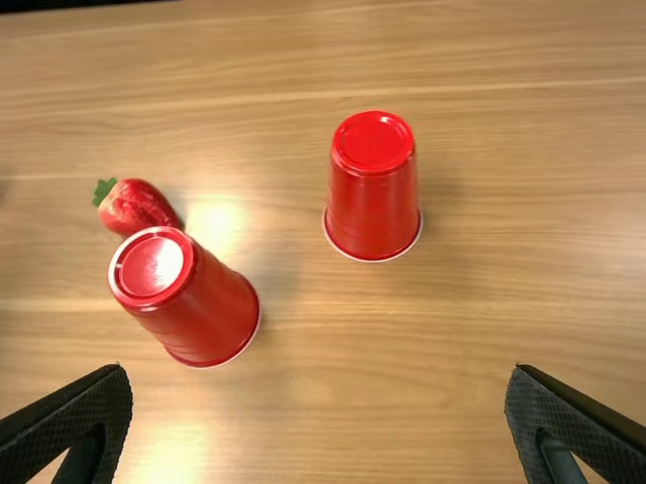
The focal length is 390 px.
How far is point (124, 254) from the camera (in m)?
0.275
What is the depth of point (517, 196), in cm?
38.9
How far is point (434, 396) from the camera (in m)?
0.313
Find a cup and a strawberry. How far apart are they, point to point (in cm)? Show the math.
Cup: pixel (194, 303), depth ≈ 27.3 cm
Strawberry: pixel (131, 206), depth ≈ 38.4 cm
Gap across the image ≈ 12.4 cm
Depth gap = 38.4 - 27.3 = 11.1 cm
Straight-line distance = √(gap across the image² + depth gap²) = √(12.4² + 11.1²) = 16.6 cm
